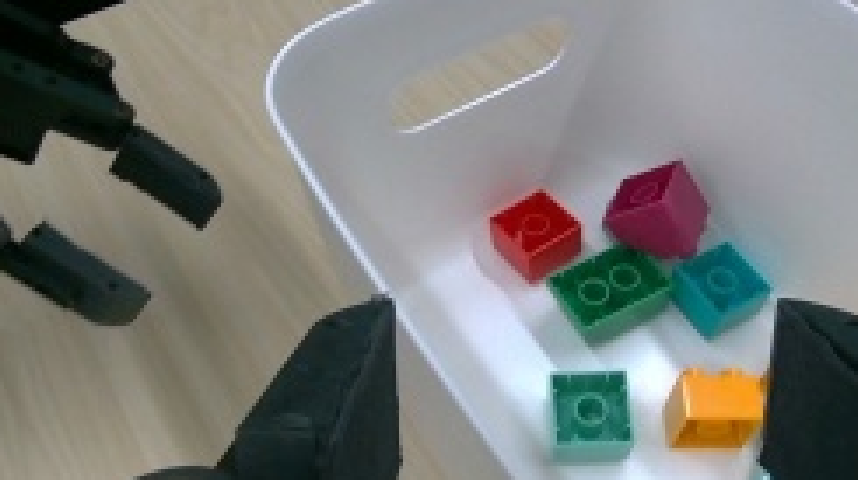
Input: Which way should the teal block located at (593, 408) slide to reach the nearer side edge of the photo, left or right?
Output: right
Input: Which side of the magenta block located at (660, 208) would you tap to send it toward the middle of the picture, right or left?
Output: right
